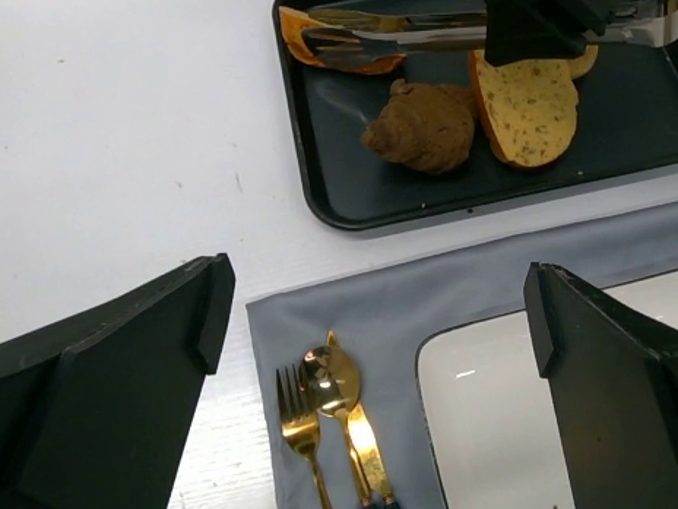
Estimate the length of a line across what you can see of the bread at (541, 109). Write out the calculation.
True size ≈ 7.6 cm
Edges: (480, 109), (576, 109)
Size in the image = 576 − 480 = 96 px
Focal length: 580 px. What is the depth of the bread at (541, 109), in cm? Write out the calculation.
Depth = focal length × true size ÷ size in the image = 580 × 7.6 ÷ 96 = 45.9 cm
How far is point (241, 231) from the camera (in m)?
0.43
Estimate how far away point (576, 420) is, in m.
0.12
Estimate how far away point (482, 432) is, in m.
0.36
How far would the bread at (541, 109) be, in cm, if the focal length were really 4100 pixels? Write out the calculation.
Depth = focal length × true size ÷ size in the image = 4100 × 7.6 ÷ 96 = 324.6 cm
